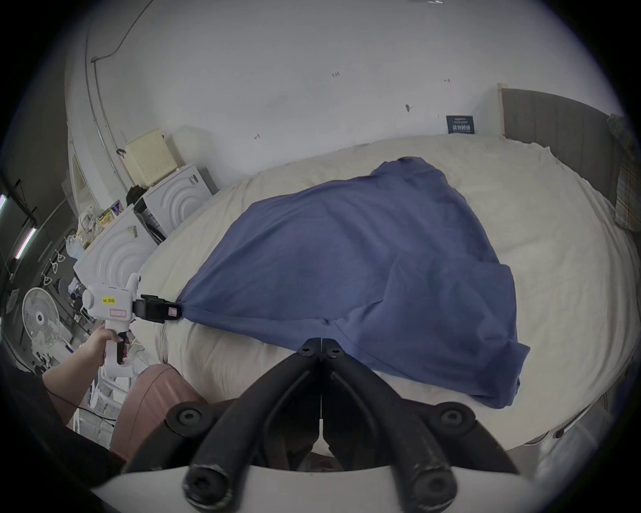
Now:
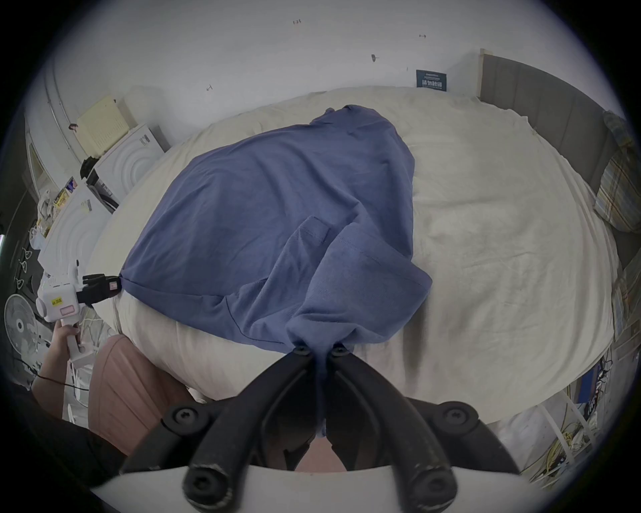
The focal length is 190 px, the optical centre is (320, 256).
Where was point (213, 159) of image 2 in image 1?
[277, 206]
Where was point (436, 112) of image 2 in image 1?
[475, 160]
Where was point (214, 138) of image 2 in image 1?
[269, 186]
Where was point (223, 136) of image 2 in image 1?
[279, 184]
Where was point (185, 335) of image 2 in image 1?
hidden
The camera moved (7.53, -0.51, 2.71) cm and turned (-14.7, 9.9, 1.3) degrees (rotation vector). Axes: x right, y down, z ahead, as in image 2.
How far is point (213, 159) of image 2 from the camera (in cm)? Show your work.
Match in image 1: (277, 206)
Lens distortion: too large to triangulate
Estimated depth ≈ 42.0 cm
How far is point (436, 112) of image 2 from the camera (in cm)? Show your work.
Match in image 1: (475, 160)
Lens distortion: too large to triangulate
Estimated depth ≈ 37.2 cm
